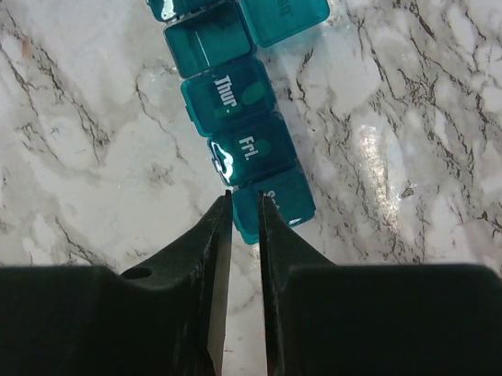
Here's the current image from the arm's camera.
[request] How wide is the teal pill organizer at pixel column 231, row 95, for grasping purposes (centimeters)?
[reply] 2.9 centimeters
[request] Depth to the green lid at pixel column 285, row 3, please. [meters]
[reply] 0.151 meters
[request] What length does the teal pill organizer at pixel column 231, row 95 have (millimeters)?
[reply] 42 millimeters
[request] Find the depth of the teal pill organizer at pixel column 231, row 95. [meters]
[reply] 0.172 meters
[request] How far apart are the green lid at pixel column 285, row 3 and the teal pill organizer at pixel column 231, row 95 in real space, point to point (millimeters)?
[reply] 48 millimeters
